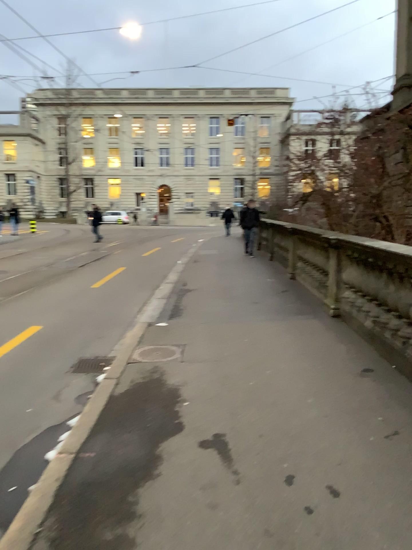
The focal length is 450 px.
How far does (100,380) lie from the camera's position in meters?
4.08

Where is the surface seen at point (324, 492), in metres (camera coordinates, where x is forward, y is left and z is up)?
(2.38, -0.62, -1.17)

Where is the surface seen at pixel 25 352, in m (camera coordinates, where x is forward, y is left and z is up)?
(4.92, 1.94, -0.90)

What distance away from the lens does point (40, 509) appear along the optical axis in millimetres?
2322

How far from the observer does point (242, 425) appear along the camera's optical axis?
10.3 feet

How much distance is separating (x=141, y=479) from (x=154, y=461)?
178mm

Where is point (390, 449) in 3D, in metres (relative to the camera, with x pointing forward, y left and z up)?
(2.76, -1.13, -1.09)

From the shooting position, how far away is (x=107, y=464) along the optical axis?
8.87 feet

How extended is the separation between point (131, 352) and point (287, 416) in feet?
6.80

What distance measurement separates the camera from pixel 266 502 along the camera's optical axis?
231cm

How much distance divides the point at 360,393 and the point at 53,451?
2.31 metres

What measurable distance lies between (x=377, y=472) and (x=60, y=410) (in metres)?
2.37

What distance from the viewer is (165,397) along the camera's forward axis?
3.62 meters

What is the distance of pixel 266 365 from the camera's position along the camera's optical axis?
4.26 metres

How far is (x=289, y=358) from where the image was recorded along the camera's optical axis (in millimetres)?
4410

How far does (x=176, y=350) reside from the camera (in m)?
4.75
